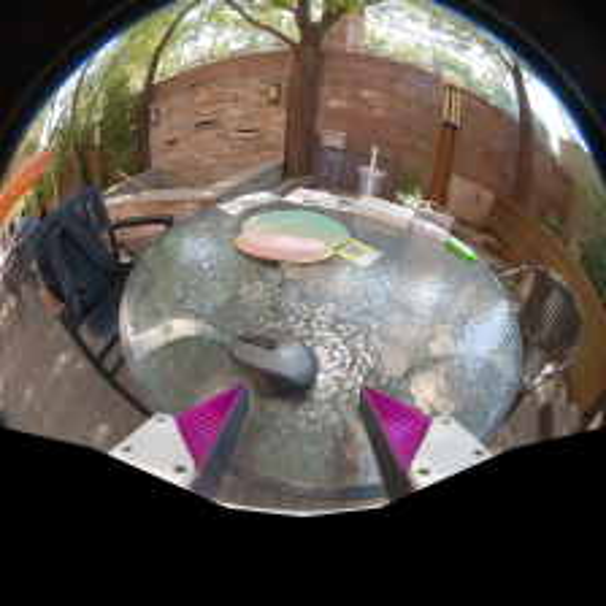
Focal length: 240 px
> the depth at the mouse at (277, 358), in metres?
Looks like 0.208 metres.
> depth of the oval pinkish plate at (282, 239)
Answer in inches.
The depth is 15.5 inches.
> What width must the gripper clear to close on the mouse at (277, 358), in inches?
Just about 2.2 inches.
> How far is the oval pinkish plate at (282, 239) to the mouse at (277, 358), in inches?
Approximately 9.6 inches.
